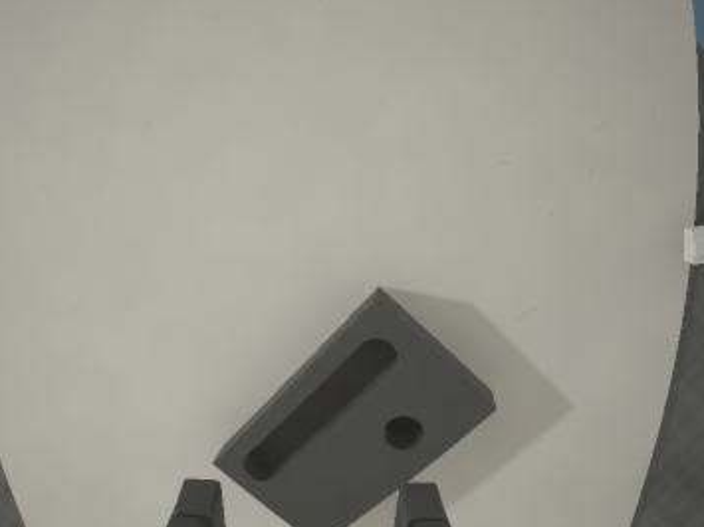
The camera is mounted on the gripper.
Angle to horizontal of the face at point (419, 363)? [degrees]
0°.

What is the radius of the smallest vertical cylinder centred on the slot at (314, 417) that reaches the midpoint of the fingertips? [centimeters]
1 cm.

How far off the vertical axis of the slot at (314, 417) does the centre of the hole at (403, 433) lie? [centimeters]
3 cm.

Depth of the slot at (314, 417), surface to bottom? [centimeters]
1 cm.

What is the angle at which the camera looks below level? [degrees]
75°.

